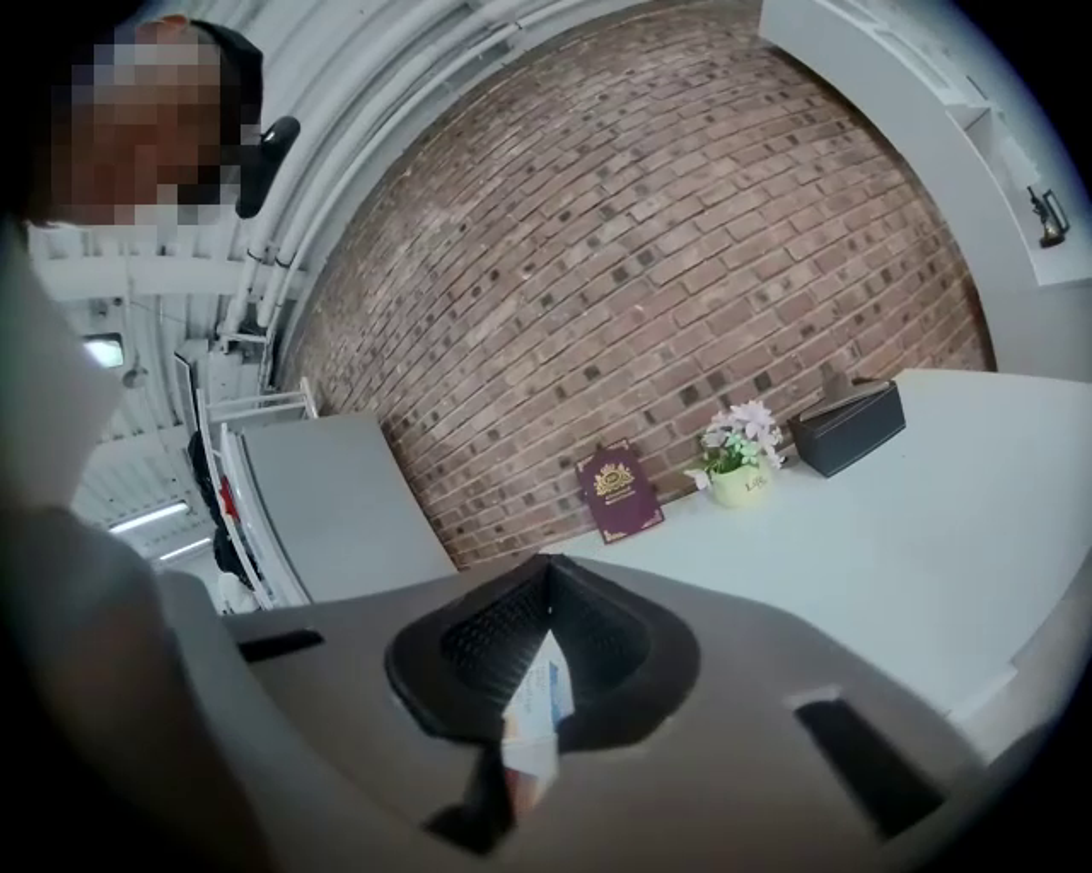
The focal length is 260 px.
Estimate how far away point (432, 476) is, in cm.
94.2
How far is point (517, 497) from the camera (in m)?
0.81
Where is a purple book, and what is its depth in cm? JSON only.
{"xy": [623, 505], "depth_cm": 57.6}
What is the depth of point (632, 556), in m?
0.50
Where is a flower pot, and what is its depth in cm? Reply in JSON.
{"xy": [744, 486], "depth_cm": 41.4}
